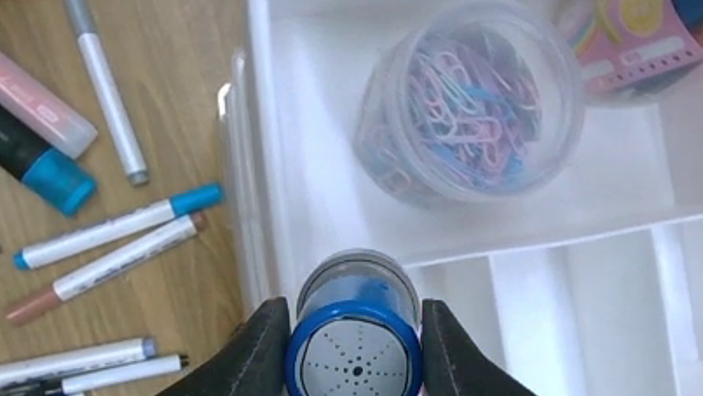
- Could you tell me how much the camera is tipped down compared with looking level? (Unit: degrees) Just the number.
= 78
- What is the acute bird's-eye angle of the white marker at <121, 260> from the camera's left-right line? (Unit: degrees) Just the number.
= 28
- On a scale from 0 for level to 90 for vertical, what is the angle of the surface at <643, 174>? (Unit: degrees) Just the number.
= 1
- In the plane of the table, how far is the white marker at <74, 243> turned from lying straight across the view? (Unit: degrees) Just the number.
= 21
